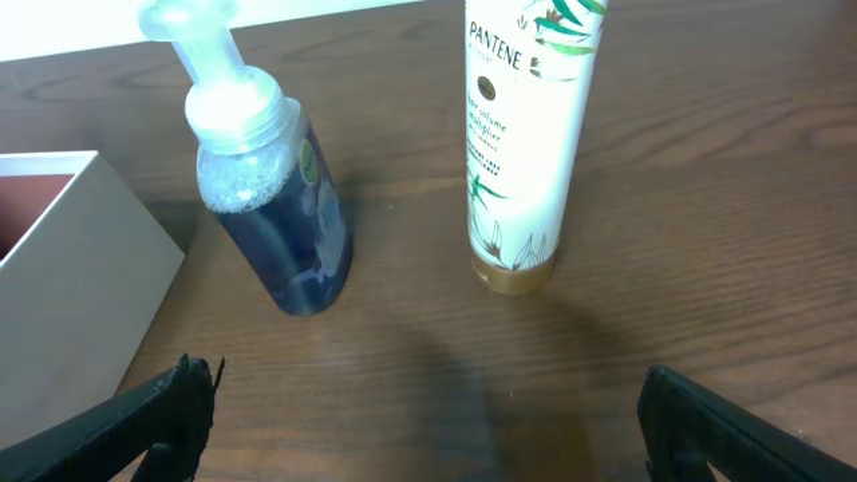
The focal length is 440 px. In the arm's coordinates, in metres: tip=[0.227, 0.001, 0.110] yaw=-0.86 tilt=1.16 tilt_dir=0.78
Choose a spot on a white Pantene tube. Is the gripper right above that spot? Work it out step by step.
White Pantene tube: pixel (533, 38)
Going straight down, the gripper lands: below the image
Gap right in the image ≈ 0.038 m
Gap up in the image ≈ 0.103 m
Image right, in the arm's axes = (cos(yaw), sin(yaw)) = (cos(-0.86), sin(-0.86)) = (0.652, -0.758)
Image up, in the arm's axes = (-sin(yaw), cos(yaw)) = (0.758, 0.652)
Move = gap right × image right + gap up × image up = 0.038 × (0.652, -0.758) + 0.103 × (0.758, 0.652) = (0.103, 0.038) m
Target = tip + move = (0.227, 0.001) + (0.103, 0.038) = (0.330, 0.039) m
Distance to move = √(0.103² + 0.038²) = 0.110 m
Lined up (within 0.02 m)? 0.110 ≥ 0.02, so no
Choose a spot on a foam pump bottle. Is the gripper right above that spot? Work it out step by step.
Foam pump bottle: pixel (263, 176)
Going straight down, the gripper lands: below the image
Gap right in the image ≈ -0.074 m
Gap up in the image ≈ 0.109 m
Image right, in the arm's axes = (cos(yaw), sin(yaw)) = (cos(-0.86), sin(-0.86)) = (0.652, -0.758)
Image up, in the arm's axes = (-sin(yaw), cos(yaw)) = (0.758, 0.652)
Move = gap right × image right + gap up × image up = -0.074 × (0.652, -0.758) + 0.109 × (0.758, 0.652) = (0.034, 0.127) m
Target = tip + move = (0.227, 0.001) + (0.034, 0.127) = (0.261, 0.128) m
Distance to move = √(0.034² + 0.127²) = 0.131 m
Lined up (within 0.02 m)? 0.131 ≥ 0.02, so no
